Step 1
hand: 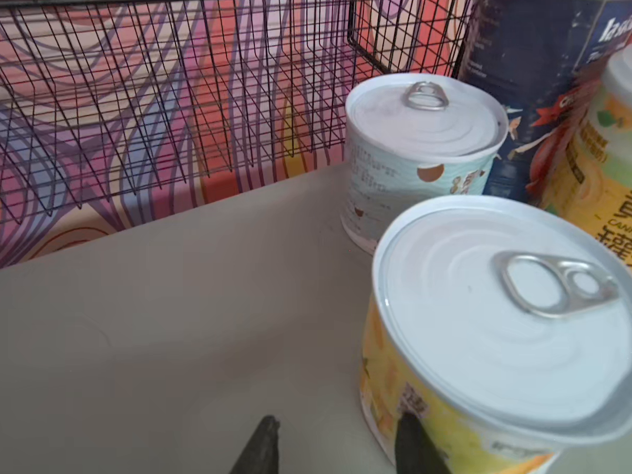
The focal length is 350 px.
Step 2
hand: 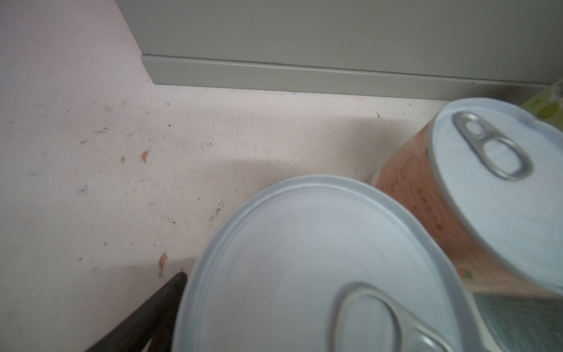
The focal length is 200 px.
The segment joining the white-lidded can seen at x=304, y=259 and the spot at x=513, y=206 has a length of 3.1 inches.
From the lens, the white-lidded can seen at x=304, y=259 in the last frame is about 2.1 inches away.
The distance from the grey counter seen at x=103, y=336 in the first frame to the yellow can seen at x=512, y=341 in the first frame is 6.3 inches.
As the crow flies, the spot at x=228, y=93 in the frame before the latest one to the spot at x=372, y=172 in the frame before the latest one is 10.8 inches.
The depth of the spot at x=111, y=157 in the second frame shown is 4.8 inches.
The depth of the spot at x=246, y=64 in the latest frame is 5.6 inches.
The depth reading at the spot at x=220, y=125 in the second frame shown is 5.6 inches.
